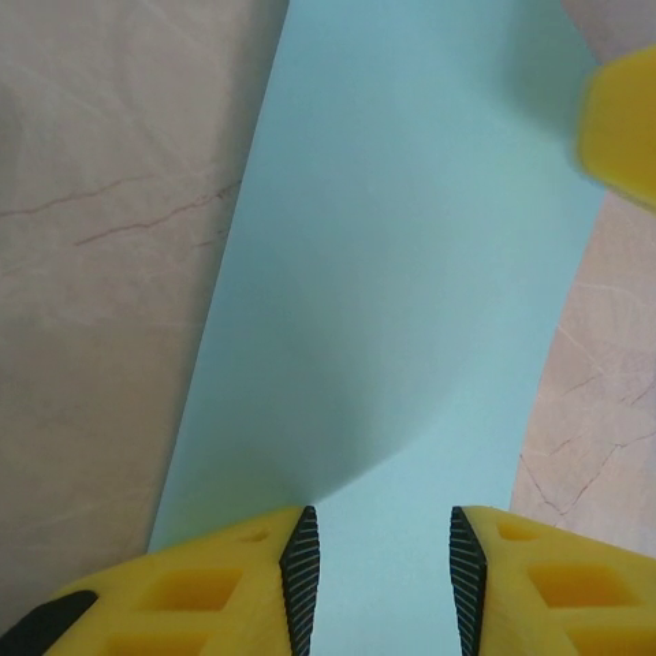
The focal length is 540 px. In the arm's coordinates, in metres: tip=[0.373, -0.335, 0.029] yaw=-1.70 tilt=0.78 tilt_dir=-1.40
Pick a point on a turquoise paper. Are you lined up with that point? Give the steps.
Turquoise paper: at (417, 211)
Where the gripper would land if lowered straight down: (345, 509)
Gap right in the picture ≈ 0.013 m
Gap up in the picture ≈ 0.054 m
Picture right, in the arm's axes = (cos(yaw), sin(yaw)) = (cos(-1.70), sin(-1.70)) = (-0.129, -0.992)
Picture up, in the arm's axes = (-sin(yaw), cos(yaw)) = (0.992, -0.129)
Move = gap right × picture right + gap up × picture up = 0.013 × (-0.129, -0.992) + 0.054 × (0.992, -0.129) = (0.052, -0.020) m
Goal = tip + move = (0.373, -0.335) + (0.052, -0.020) = (0.425, -0.355) m
Distance to move = √(0.052² + (-0.020)²) = 0.056 m
Lined up (within 0.02 m)? 0.056 ≥ 0.02, so no
